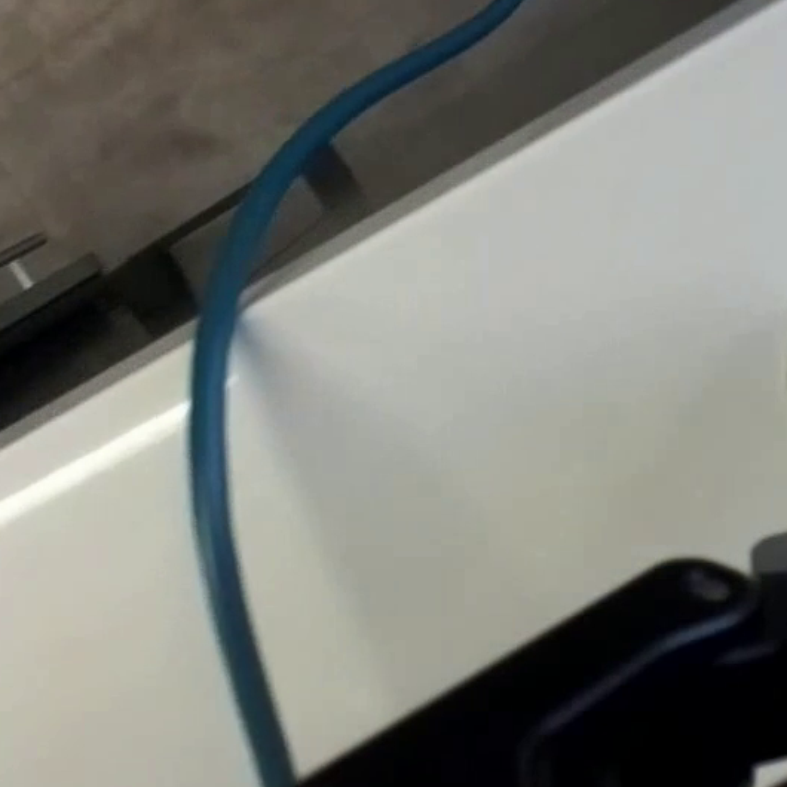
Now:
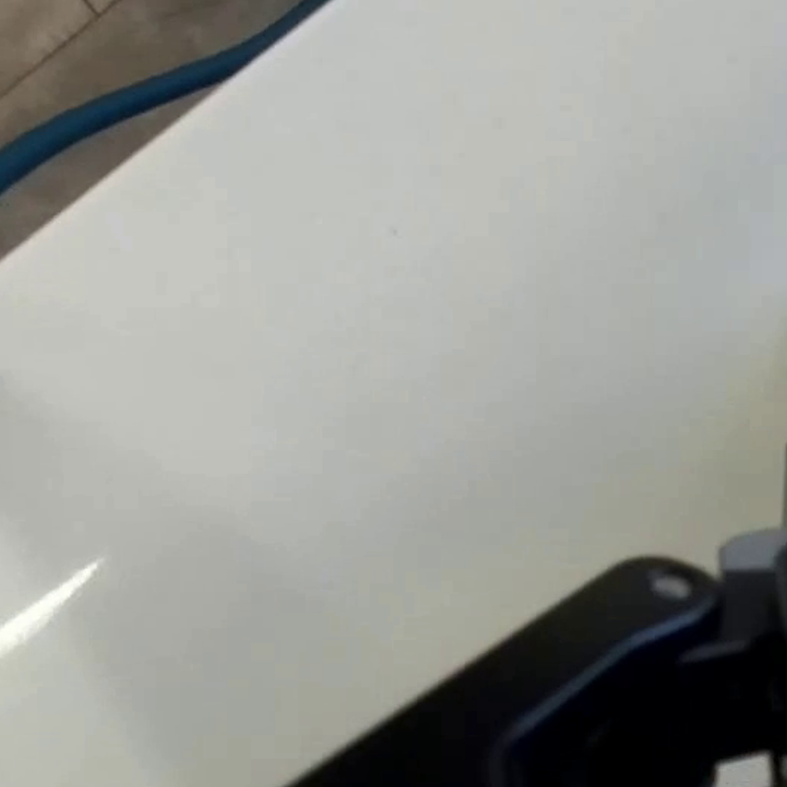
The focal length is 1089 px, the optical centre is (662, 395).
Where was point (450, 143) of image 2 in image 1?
[706, 217]
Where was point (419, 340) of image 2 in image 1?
[650, 375]
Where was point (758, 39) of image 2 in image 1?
out of view
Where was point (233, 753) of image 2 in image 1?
[441, 675]
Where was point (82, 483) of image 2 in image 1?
[354, 449]
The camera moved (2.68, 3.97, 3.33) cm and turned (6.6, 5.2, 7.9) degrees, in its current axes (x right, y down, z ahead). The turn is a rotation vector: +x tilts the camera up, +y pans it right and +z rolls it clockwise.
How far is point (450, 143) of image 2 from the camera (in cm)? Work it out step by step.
Match in image 1: (706, 217)
Lens distortion: small
Corrected for the turn = (706, 217) rotated by (-6.6, -5.2, -7.9) degrees = (591, 346)
Disparity in y = 346 - 143 = 203 px
Pixels from centre = 346 - 395 = -49 px
Depth = (focal length · move down - pixels from centre · move ahead) / disparity = (1089 · 3.97 - (-49) · 3.33) / 203 = (4323.33 - (-163.17)) / 203 = 4486.5 / 203 = 22.1 cm
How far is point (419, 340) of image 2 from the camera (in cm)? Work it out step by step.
Match in image 1: (650, 375)
Lens distortion: small
Corrected for the turn = (650, 375) rotated by (-6.6, -5.2, -7.9) degrees = (557, 509)
Disparity in y = 509 - 340 = 169 px
Pixels from centre = 509 - 395 = 114 px
Depth = (focal length · move down - pixels from centre · move ahead) / disparity = (1089 · 3.97 - 114 · 3.33) / 169 = (4323.33 - 379.62) / 169 = 3943.71 / 169 = 23.3 cm
